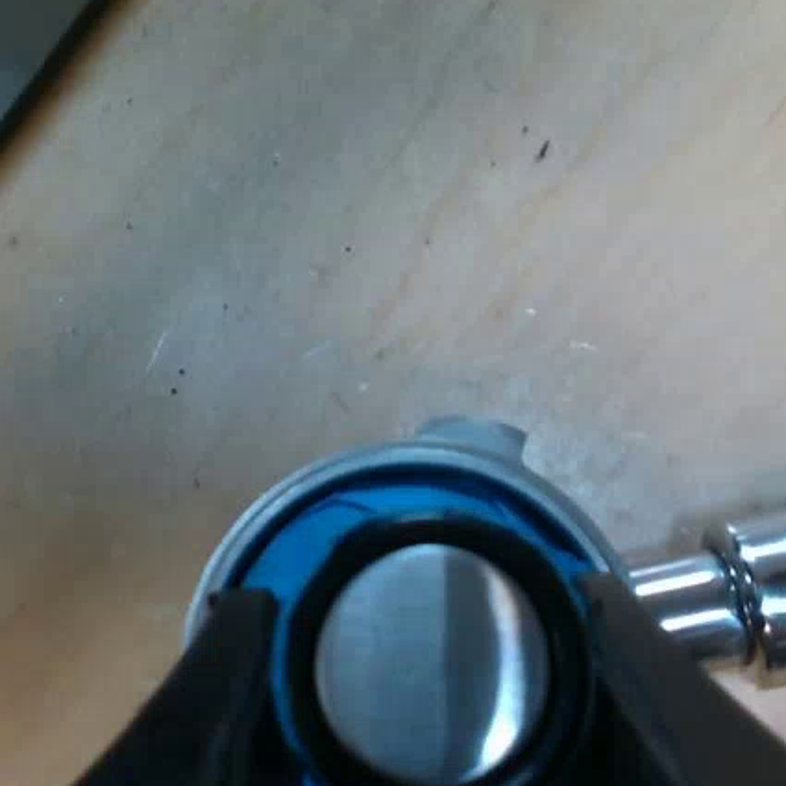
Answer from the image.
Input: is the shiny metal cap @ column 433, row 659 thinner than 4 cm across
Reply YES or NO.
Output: YES
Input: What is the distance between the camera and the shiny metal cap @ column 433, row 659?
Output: approx. 84 mm
